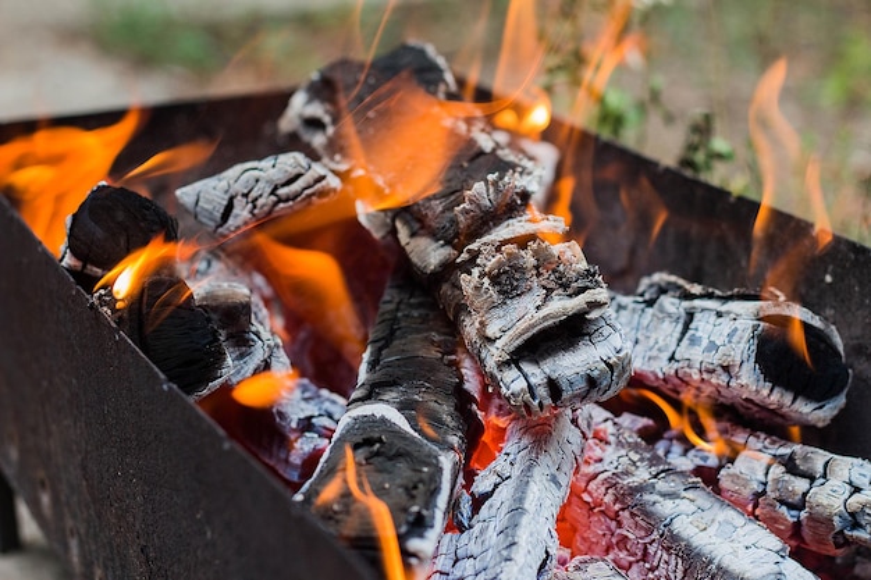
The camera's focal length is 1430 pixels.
- Tell me whether the surface at (224, 146) is closer to the camera than the yellow flame @ (144, 266).
- no
- From this vantage point, how far off is the burning firewood @ (458, 224)? No need to be exact.
- about 75 cm
- How much distance separates the camera from the surface at (689, 434)? No need to be exact.
- about 78 cm
- the depth at the surface at (484, 203)? No need to be exact.
- about 74 cm
- Give me the range from the camera to the surface at (590, 488). No need to be exact.
- about 73 cm
